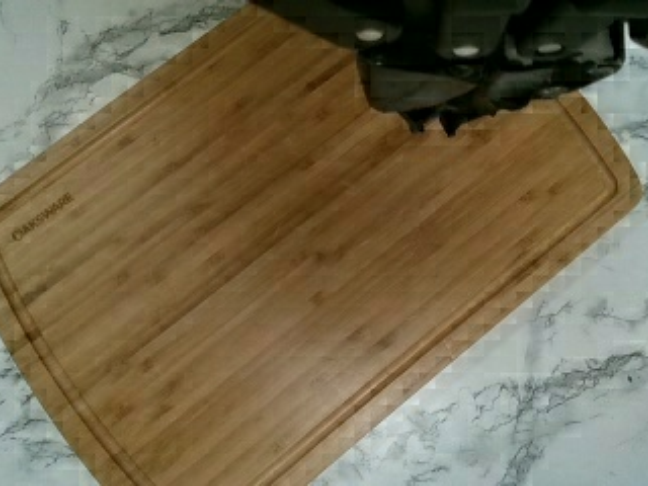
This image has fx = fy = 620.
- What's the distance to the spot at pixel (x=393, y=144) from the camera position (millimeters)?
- approximately 444 mm
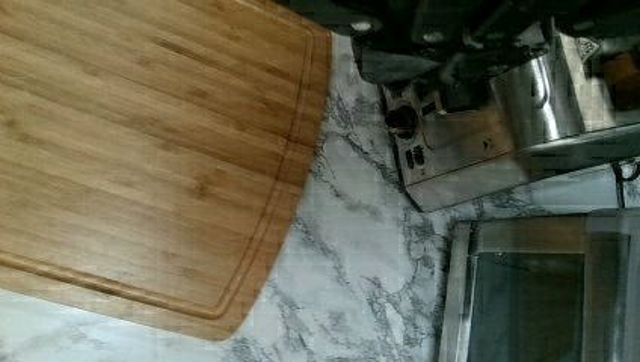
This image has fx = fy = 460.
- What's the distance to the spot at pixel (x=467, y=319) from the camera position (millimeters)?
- approximately 384 mm
